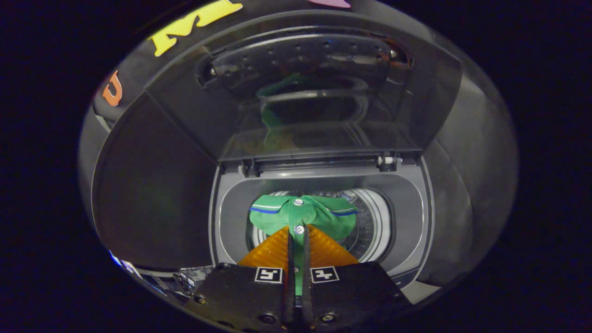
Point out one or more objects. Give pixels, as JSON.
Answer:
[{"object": "green shirt", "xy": [300, 215]}, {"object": "raised lid", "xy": [305, 92]}]

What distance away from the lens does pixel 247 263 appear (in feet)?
0.23

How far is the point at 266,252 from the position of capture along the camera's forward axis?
8.5 centimetres

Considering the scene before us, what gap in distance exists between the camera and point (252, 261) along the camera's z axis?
7.3 cm
